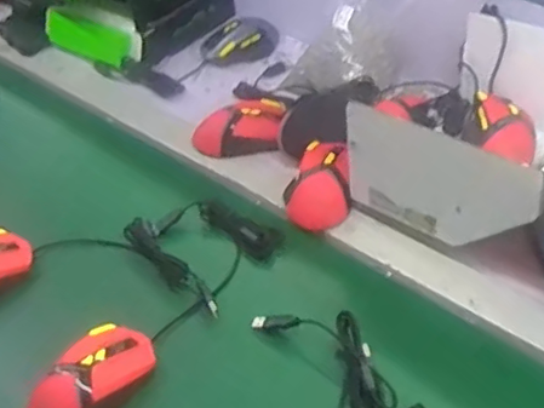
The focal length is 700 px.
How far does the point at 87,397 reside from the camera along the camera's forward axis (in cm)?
60.8

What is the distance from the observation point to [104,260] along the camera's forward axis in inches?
30.04

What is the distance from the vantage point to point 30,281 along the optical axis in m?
0.765

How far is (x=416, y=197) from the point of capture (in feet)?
2.246

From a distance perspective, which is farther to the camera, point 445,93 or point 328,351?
point 445,93

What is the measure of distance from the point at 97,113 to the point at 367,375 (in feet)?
1.908

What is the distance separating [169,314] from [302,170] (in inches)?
8.52

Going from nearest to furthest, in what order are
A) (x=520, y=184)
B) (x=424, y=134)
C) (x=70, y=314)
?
(x=520, y=184) → (x=424, y=134) → (x=70, y=314)

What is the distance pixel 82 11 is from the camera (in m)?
1.054

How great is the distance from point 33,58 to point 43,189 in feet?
1.045

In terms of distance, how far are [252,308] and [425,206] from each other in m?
0.204

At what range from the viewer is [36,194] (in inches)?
35.40

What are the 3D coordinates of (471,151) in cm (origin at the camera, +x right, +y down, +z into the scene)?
(17.3, -4.5, 61.1)

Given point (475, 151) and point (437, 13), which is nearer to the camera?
point (475, 151)

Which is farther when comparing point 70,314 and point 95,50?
point 95,50

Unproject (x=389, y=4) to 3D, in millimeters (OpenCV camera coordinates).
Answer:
(144, -245, 872)

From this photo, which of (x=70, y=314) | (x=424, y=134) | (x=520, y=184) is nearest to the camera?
(x=520, y=184)

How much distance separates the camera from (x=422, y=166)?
2.168 feet

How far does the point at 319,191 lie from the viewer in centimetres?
75.0

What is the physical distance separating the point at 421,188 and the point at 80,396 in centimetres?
36.5

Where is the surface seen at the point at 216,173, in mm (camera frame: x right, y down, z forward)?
(-67, -36, 847)

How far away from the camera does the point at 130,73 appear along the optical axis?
3.341 feet

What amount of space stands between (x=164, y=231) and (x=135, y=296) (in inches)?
3.37
